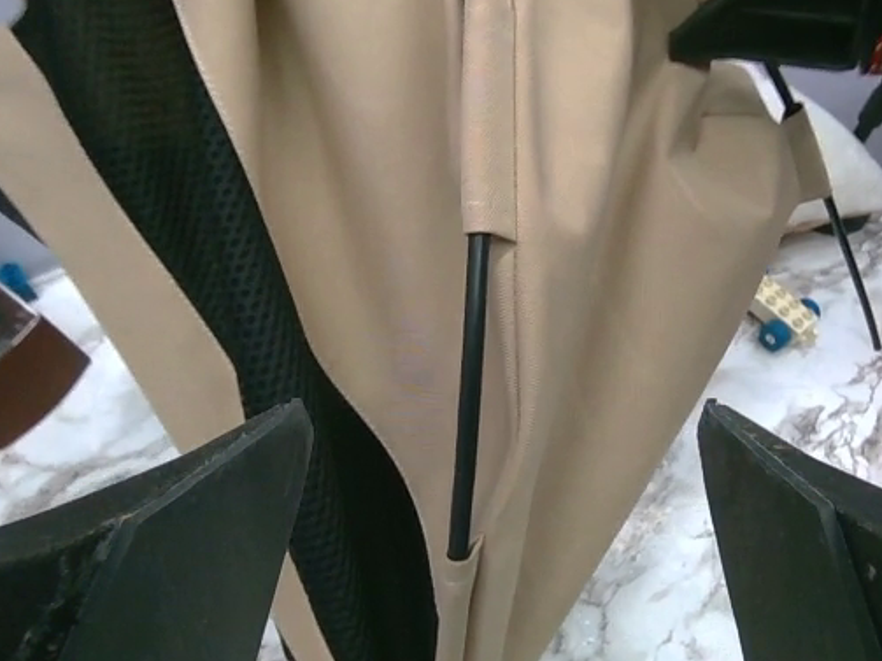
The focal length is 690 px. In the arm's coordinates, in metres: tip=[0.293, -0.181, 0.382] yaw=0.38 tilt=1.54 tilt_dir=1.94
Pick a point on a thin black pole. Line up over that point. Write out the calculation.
Thin black pole: at (460, 546)
Where the gripper would land: (480, 567)
Error right in the picture: about -0.006 m
Error up in the picture: about 0.004 m
Picture right, in the arm's axes = (cos(yaw), sin(yaw)) = (cos(0.38), sin(0.38)) = (0.929, 0.371)
Picture up, in the arm's axes = (-sin(yaw), cos(yaw)) = (-0.371, 0.929)
Move = error right * picture right + error up * picture up = -0.006 * (0.929, 0.371) + 0.004 * (-0.371, 0.929) = (-0.007, 0.001) m
Goal = tip + move = (0.293, -0.181) + (-0.007, 0.001) = (0.286, -0.180) m
Length of the move = sqrt((-0.007)^2 + 0.001^2) = 0.007 m
Lined up to begin with (within 0.02 m)? 0.007 < 0.02, so yes
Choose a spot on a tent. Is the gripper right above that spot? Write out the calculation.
Tent: at (269, 46)
Where the gripper would land: (480, 567)
Error right in the picture: about -0.085 m
Error up in the picture: about 0.151 m
Picture right, in the arm's axes = (cos(yaw), sin(yaw)) = (cos(0.38), sin(0.38)) = (0.929, 0.371)
Picture up, in the arm's axes = (-sin(yaw), cos(yaw)) = (-0.371, 0.929)
Move = error right * picture right + error up * picture up = -0.085 * (0.929, 0.371) + 0.151 * (-0.371, 0.929) = (-0.135, 0.109) m
Goal = tip + move = (0.293, -0.181) + (-0.135, 0.109) = (0.158, -0.072) m
Length of the move = sqrt((-0.135)^2 + 0.109^2) = 0.174 m
Lined up (within 0.02 m)? 0.174 >= 0.02, so no
